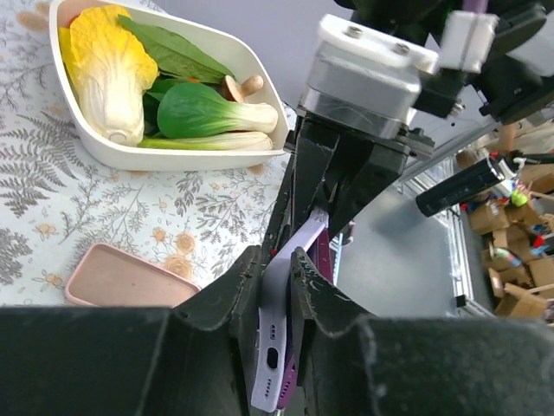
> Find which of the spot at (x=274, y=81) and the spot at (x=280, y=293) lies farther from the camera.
The spot at (x=274, y=81).
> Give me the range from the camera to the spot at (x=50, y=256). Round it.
38 cm.
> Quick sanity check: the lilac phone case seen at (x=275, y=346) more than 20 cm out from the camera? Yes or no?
No.
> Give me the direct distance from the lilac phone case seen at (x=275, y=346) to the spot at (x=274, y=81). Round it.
78 cm.
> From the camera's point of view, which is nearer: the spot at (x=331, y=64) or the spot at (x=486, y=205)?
The spot at (x=331, y=64).
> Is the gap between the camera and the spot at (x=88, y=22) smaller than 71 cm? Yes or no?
Yes.
